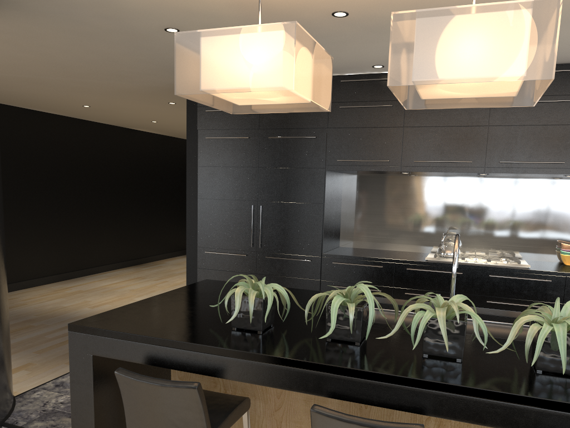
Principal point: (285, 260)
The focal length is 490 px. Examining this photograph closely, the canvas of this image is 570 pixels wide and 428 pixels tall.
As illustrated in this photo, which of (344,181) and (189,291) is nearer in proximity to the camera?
(189,291)

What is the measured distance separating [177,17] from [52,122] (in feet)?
18.4

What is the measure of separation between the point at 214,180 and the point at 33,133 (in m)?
4.06

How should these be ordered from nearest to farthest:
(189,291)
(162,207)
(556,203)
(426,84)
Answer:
(426,84) → (189,291) → (556,203) → (162,207)

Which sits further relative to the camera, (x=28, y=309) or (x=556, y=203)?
(x=28, y=309)

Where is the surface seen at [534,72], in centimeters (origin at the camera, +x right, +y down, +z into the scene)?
(82, -62, 162)

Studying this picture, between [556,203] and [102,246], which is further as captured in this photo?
[102,246]

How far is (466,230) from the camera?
504 centimetres

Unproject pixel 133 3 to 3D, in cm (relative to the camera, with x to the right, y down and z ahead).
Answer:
(-91, -155, 296)

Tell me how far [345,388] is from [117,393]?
1.12 meters

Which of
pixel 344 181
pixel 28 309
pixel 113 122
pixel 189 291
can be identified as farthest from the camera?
pixel 113 122

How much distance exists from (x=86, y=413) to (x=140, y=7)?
2396mm

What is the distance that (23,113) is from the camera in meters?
7.35

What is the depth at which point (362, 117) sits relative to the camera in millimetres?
4587

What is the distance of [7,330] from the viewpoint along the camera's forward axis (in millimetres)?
3033

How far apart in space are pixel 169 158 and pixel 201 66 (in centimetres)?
933

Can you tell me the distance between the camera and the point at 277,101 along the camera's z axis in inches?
92.2

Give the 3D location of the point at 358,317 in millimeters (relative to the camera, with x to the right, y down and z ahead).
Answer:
(286, 218, 1904)

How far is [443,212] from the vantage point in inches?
201

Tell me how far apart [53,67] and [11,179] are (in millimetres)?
3220

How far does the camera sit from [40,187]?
7749mm

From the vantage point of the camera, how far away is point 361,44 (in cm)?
364

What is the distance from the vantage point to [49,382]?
3.56 m
